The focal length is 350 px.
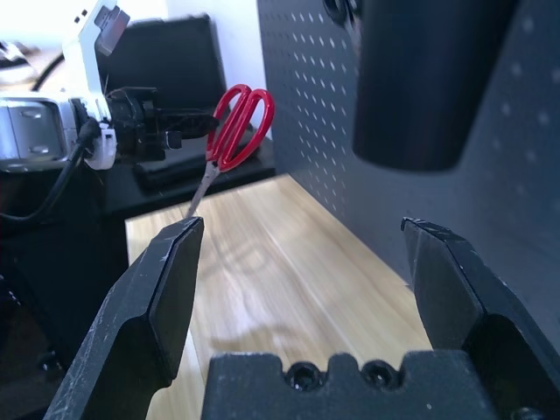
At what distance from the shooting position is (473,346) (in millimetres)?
81

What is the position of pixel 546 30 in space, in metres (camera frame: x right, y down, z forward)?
(0.151, -0.101, 0.194)

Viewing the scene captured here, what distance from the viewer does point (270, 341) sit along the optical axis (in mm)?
334

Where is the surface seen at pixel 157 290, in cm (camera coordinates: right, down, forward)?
(-3.0, 2.0, 8.5)

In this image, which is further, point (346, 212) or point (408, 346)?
point (346, 212)

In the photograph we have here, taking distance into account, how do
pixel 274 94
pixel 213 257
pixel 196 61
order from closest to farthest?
pixel 213 257 → pixel 274 94 → pixel 196 61

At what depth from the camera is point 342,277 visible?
1.318 ft

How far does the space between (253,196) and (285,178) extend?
76mm

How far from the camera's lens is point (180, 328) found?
0.10m

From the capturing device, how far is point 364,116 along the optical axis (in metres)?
0.19

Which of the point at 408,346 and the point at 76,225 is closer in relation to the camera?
the point at 408,346

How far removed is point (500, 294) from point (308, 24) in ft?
1.42

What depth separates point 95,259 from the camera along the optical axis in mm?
810

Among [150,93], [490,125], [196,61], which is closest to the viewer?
[490,125]

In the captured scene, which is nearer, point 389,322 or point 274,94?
point 389,322

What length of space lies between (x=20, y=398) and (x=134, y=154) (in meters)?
0.99

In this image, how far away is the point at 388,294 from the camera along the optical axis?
1.220 feet

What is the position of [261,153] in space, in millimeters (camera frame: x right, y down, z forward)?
(-46, -164, 1023)

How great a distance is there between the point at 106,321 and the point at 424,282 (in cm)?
8.8

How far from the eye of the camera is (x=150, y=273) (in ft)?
0.29

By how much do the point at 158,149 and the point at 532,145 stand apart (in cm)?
28.6

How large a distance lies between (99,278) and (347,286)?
2.244ft

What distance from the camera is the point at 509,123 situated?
0.746 ft
